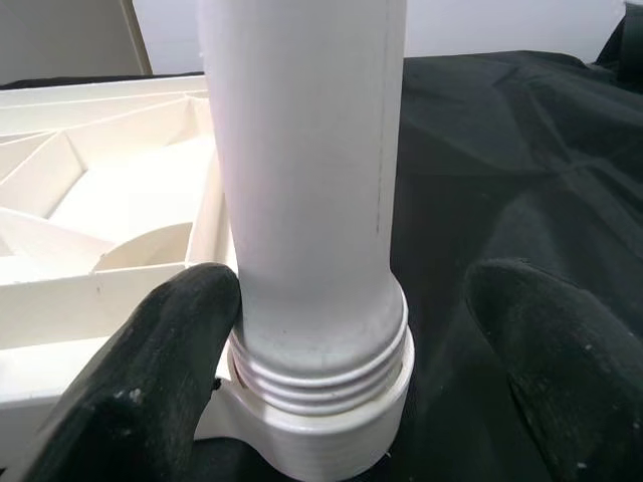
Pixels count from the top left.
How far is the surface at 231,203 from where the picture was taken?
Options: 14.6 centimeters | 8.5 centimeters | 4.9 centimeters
8.5 centimeters
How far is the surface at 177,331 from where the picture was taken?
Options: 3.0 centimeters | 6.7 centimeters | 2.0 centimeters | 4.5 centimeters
6.7 centimeters
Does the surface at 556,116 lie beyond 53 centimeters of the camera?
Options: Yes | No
No
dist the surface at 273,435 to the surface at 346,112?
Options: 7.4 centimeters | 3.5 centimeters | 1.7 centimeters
7.4 centimeters
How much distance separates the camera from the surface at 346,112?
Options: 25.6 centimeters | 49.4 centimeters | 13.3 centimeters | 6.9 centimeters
6.9 centimeters
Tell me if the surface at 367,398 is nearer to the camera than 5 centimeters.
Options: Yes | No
No
